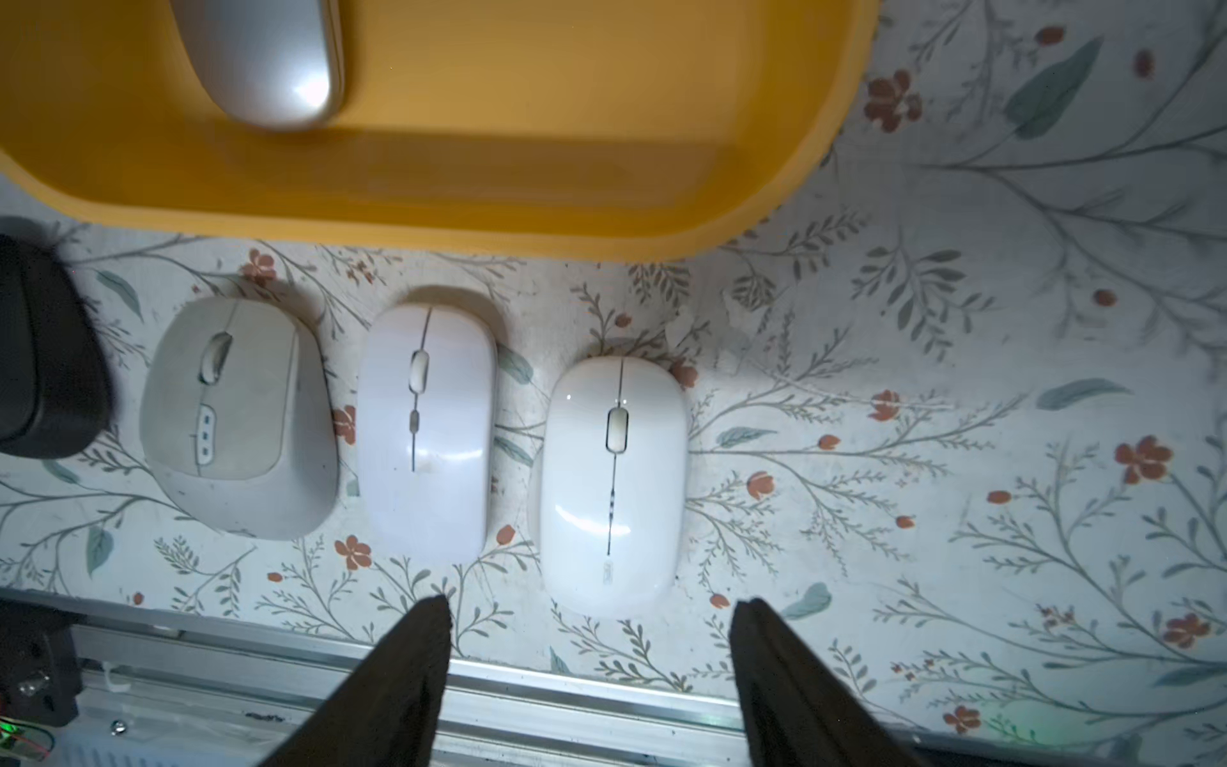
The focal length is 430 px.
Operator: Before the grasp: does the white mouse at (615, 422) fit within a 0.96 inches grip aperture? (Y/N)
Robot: N.
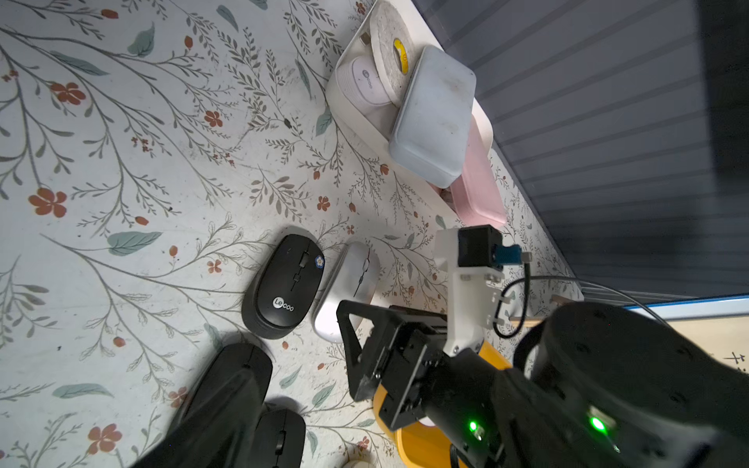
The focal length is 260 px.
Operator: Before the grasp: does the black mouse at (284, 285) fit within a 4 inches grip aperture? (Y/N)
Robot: Y.
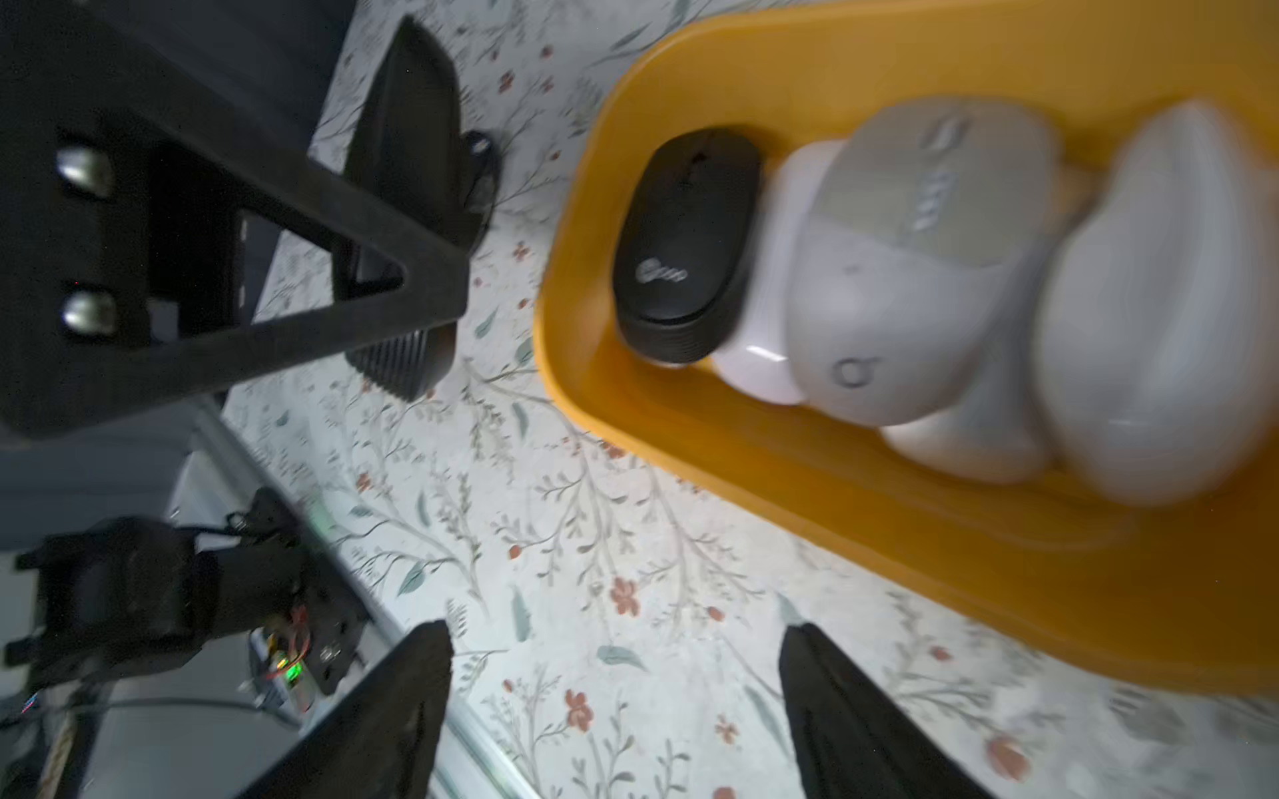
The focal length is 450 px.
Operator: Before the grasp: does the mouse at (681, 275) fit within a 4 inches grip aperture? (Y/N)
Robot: Y.
